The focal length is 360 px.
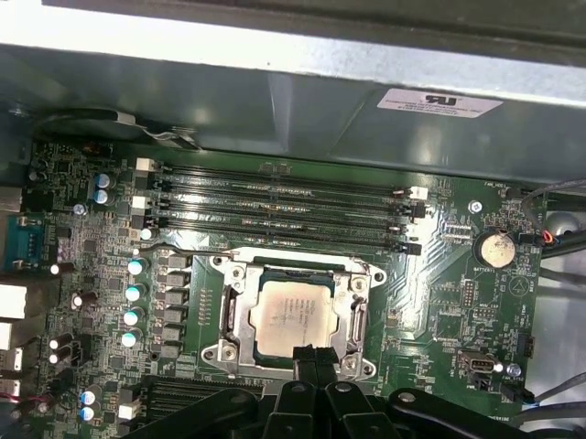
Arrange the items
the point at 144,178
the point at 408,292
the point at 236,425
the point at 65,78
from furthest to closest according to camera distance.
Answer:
the point at 408,292
the point at 144,178
the point at 65,78
the point at 236,425

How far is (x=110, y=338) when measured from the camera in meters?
0.213

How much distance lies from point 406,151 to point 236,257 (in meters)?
0.110

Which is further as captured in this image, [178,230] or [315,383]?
[178,230]

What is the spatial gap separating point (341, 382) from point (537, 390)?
19.0 cm

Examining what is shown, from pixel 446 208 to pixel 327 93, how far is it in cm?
13.9

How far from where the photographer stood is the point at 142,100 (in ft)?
0.464

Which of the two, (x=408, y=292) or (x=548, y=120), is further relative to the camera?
(x=408, y=292)

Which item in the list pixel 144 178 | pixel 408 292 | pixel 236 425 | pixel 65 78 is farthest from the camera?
pixel 408 292

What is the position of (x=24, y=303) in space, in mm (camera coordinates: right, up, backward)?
(-137, -40, -183)

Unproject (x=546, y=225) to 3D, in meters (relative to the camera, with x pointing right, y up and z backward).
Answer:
(0.162, -0.001, -0.230)

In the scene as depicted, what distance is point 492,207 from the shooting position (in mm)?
214

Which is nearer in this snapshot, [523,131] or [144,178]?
[523,131]

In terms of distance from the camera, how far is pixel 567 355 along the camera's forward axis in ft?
0.761

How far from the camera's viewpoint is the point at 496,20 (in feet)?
0.199

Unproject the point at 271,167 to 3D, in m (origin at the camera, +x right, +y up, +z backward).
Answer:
(-0.012, 0.033, -0.211)

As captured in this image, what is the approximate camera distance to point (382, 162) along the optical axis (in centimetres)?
20.3

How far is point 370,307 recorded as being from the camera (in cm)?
21.5

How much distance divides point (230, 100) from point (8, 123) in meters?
0.107

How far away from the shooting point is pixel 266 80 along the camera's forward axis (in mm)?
103

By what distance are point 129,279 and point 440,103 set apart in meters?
0.189

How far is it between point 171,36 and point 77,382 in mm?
225

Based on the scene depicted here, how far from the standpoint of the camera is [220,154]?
8.27 inches
